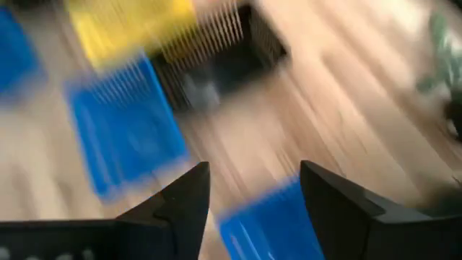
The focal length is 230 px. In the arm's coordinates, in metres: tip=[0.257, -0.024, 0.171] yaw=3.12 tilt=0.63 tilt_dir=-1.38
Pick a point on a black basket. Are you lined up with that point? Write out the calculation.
Black basket: at (221, 53)
Where the gripper would land if lowered straight down: (267, 183)
Gap right in the image ≈ -0.059 m
Gap up in the image ≈ 0.181 m
Image right, in the arm's axes = (cos(yaw), sin(yaw)) = (cos(3.12), sin(3.12)) = (-1.000, 0.022)
Image up, in the arm's axes = (-sin(yaw), cos(yaw)) = (-0.022, -1.000)
Move = gap right × image right + gap up × image up = -0.059 × (-1.000, 0.022) + 0.181 × (-0.022, -1.000) = (0.055, -0.182) m
Target = tip + move = (0.257, -0.024) + (0.055, -0.182) = (0.312, -0.206) m
Distance to move = √(0.055² + (-0.182)²) = 0.190 m
Lined up (within 0.02 m)? 0.190 ≥ 0.02, so no
